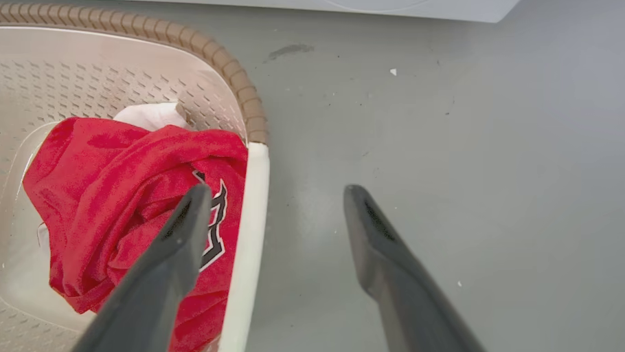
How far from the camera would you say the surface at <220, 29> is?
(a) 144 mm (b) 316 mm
(b)
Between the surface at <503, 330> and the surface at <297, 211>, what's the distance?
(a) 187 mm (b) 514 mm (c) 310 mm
(a)
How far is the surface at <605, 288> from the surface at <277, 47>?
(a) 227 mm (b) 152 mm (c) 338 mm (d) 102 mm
(c)
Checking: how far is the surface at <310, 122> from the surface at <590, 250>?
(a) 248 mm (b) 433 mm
(a)
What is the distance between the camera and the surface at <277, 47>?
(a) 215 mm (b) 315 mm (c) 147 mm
(b)
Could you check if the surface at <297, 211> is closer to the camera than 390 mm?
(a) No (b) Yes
(b)
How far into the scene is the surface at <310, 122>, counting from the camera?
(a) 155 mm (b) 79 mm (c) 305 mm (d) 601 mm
(c)
